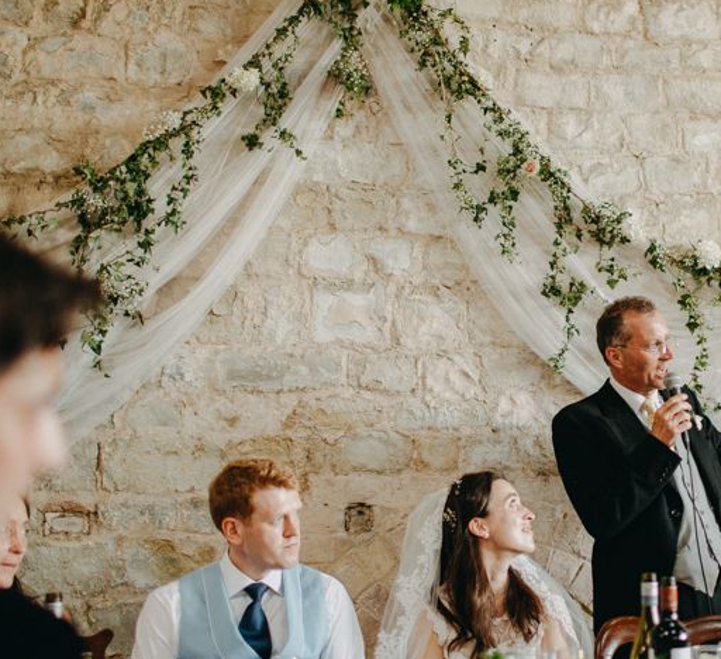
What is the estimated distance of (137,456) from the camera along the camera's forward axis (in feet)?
14.5

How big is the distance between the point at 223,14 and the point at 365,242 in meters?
1.05

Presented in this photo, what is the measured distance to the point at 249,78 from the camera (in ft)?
14.9

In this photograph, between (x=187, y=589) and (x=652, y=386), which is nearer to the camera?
(x=187, y=589)

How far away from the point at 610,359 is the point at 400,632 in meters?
1.21

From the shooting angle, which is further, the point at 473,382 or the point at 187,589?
the point at 473,382

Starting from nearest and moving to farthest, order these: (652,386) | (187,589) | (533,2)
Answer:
(187,589)
(652,386)
(533,2)

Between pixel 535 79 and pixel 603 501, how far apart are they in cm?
183

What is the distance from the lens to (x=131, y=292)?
4.37 metres

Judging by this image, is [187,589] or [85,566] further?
[85,566]

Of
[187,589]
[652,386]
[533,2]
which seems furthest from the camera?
[533,2]

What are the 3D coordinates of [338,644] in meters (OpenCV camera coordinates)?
(-0.06, 0.91, 3.45)

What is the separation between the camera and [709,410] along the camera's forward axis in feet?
14.7

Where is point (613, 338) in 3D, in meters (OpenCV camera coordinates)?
(0.88, 0.03, 4.17)

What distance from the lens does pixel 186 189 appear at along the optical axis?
447 cm

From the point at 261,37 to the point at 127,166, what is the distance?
71 cm

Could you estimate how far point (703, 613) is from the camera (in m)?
3.81

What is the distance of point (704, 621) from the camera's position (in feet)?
11.0

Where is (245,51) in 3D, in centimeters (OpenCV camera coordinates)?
(-43, -105, 461)

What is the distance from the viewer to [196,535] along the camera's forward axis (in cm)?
437

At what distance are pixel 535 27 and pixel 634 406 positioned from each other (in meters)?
1.69

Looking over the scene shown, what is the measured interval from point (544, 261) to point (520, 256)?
0.09 meters

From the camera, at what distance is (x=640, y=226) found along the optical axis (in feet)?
15.5
